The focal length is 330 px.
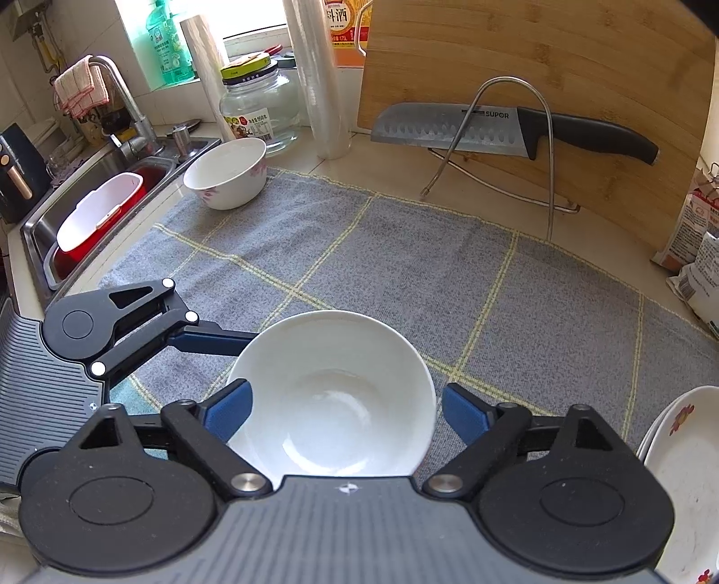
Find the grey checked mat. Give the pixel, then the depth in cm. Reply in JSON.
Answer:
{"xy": [404, 269], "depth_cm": 28.2}

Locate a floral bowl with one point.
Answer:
[224,178]

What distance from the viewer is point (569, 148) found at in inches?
8.44

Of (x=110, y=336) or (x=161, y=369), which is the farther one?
(x=161, y=369)

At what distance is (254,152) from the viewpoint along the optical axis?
374mm

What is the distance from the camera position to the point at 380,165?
1.254 ft

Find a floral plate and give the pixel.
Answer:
(683,471)

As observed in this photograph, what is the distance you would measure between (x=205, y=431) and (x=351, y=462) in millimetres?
91

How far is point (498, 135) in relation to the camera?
0.25 metres

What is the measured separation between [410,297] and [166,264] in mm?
272

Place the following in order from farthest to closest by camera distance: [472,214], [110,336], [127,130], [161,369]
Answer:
1. [127,130]
2. [472,214]
3. [161,369]
4. [110,336]

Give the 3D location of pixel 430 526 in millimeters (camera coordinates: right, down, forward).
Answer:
(14, 37, 46)

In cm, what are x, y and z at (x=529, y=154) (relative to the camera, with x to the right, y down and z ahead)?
(16.0, -13.5, 24.0)

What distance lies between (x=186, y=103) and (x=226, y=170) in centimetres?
39.7

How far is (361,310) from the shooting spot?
10.57 inches

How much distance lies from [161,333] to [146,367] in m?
0.15

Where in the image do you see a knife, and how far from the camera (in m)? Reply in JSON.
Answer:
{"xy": [494, 128], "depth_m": 0.247}

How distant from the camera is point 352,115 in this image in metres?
0.42

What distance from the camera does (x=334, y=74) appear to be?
32.1 cm

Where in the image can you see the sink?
(107, 179)

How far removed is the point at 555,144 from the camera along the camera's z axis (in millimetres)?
220

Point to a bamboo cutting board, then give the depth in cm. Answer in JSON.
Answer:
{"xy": [561, 59], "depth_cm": 17.8}

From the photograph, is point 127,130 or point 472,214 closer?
point 472,214
